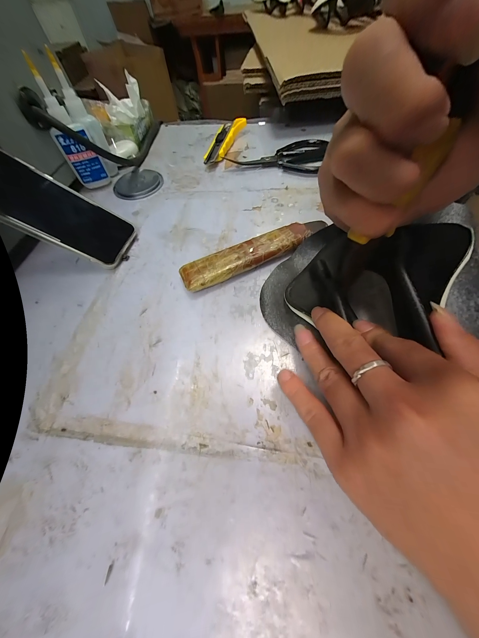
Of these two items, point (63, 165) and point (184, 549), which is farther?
point (63, 165)

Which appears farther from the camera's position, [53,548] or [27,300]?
[27,300]

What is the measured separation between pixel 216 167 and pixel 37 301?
331 millimetres

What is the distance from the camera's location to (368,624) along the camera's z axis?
11.5cm

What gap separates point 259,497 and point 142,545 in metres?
0.083

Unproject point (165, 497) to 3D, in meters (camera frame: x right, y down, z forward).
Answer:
(-0.053, 0.129, 0.147)

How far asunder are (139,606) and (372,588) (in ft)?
0.456

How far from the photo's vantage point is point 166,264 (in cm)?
25.4

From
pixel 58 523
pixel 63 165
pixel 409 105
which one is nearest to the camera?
pixel 409 105

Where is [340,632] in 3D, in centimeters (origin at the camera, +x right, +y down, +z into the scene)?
(5.7, 17.5, 11.4)

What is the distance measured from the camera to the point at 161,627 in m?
0.118

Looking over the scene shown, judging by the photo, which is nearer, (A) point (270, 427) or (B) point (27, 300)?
(A) point (270, 427)

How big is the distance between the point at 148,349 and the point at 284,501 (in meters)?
0.164

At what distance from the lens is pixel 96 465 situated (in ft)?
0.520

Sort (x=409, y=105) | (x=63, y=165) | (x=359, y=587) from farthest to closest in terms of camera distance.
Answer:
1. (x=63, y=165)
2. (x=359, y=587)
3. (x=409, y=105)

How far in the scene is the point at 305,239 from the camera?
0.772 ft

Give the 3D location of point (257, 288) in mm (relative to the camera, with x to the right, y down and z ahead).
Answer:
(20, -34, 227)

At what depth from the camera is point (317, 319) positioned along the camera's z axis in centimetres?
16.1

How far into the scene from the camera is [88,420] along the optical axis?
17.4 cm

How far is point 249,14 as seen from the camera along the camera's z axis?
63.2 centimetres

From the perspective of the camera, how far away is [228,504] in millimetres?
142

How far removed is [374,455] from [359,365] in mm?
43

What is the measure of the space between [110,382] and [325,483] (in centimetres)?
19.2
